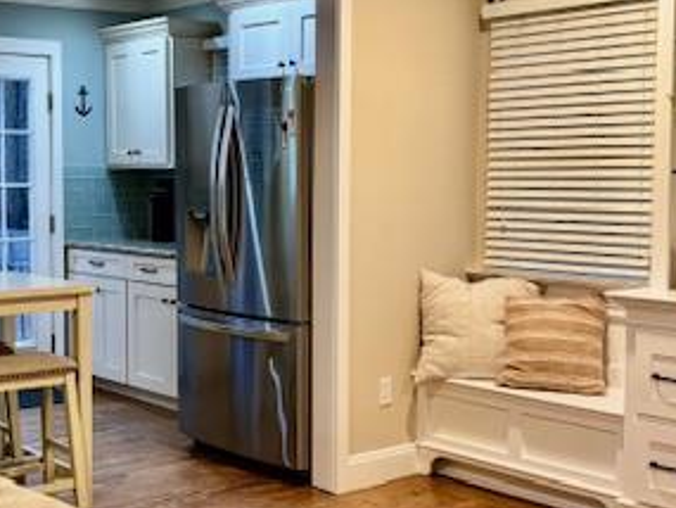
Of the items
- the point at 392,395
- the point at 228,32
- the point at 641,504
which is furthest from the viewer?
the point at 228,32

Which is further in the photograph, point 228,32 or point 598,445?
point 228,32

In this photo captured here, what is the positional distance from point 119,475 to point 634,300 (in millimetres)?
2310

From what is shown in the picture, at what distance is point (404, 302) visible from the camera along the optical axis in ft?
16.3

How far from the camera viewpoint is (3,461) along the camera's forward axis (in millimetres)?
4330

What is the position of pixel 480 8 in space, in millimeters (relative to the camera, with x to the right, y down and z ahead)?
(639, -1119, 5148)

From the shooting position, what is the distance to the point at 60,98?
6747 millimetres

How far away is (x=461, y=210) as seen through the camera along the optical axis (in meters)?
5.19

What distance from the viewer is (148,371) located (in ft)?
20.2

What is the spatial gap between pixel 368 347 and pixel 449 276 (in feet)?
1.80

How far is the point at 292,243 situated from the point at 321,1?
3.37ft

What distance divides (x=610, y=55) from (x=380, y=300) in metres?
1.38

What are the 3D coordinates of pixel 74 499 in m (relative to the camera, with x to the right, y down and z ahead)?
(-1.07, 1.00, 4.42)

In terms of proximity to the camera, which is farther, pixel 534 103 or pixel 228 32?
pixel 228 32

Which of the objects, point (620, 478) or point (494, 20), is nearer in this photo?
point (620, 478)

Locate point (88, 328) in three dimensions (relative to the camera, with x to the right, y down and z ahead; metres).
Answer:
(-0.99, 0.30, 4.31)

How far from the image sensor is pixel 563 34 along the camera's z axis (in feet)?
15.8

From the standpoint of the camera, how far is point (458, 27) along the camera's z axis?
509 centimetres

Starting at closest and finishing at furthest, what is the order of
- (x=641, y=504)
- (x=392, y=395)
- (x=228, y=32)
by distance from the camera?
(x=641, y=504)
(x=392, y=395)
(x=228, y=32)

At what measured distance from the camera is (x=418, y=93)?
195 inches

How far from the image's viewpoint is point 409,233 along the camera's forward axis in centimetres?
497

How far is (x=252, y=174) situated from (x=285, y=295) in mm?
563

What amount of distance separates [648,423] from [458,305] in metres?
1.03
